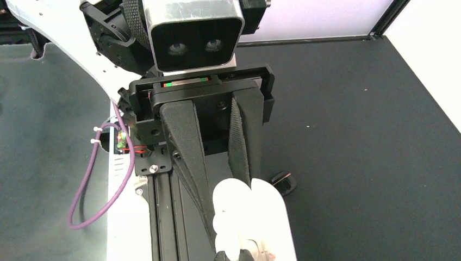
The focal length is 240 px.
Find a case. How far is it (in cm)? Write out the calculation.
Location: (266, 217)
Opposite edges: (213, 219), (288, 219)
Span in pixels = 288 − 213 = 75 px
Actual span ≈ 4.1 cm
Depth = focal length × actual span / span in pixels = 240 × 4.1 / 75 = 13.1 cm
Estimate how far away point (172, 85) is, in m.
0.153
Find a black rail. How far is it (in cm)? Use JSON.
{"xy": [163, 217], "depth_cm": 41.5}
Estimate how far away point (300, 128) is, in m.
0.549
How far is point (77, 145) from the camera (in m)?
0.464
